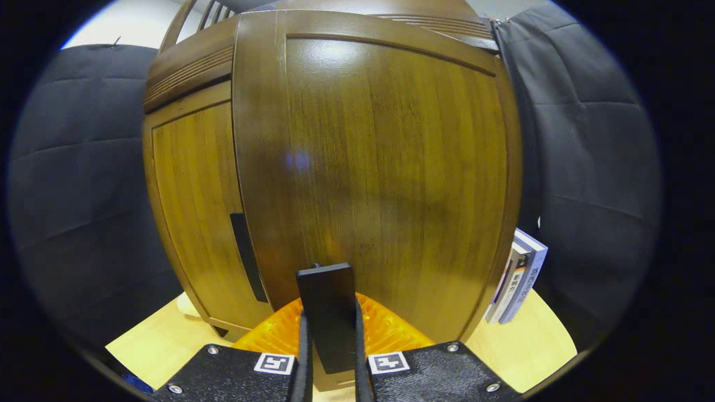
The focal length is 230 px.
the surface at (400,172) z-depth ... 154 mm
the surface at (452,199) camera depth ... 171 mm
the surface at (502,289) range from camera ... 393 mm
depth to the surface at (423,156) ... 155 mm
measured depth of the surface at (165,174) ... 205 mm
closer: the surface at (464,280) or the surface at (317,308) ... the surface at (317,308)
